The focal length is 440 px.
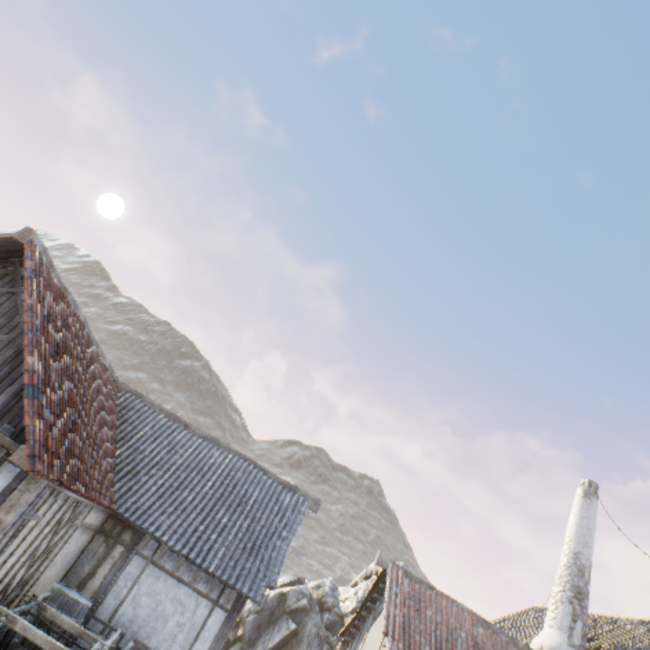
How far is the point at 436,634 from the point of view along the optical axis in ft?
43.4

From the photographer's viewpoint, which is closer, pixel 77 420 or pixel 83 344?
pixel 77 420

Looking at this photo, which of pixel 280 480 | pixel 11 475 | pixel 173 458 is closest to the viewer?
pixel 11 475

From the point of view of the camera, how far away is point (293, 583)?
21.8 meters

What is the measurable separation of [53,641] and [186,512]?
4595 mm

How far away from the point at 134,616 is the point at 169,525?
2108 mm

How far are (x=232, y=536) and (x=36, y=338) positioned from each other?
24.2 ft

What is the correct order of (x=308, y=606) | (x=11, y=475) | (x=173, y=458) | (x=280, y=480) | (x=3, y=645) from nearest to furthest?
(x=11, y=475) → (x=3, y=645) → (x=173, y=458) → (x=280, y=480) → (x=308, y=606)

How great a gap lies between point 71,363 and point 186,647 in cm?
734

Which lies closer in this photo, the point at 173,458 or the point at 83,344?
the point at 83,344

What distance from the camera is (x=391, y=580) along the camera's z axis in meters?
14.0

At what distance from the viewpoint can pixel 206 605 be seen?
11.3m

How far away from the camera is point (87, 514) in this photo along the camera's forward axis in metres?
9.96

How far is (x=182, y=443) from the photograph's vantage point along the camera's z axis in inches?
546

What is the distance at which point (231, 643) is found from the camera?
63.1ft

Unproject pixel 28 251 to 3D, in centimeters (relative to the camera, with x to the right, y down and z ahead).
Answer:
(-528, -130, 787)

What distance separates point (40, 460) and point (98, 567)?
20.4 feet

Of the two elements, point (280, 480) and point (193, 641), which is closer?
point (193, 641)

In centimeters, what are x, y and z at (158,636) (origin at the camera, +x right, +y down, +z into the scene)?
(-397, 742, 1080)

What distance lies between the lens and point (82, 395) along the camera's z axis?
969cm

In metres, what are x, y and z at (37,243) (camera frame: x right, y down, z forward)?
(-5.36, -1.52, 8.25)

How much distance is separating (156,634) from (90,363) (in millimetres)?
6671

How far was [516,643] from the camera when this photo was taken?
1431cm
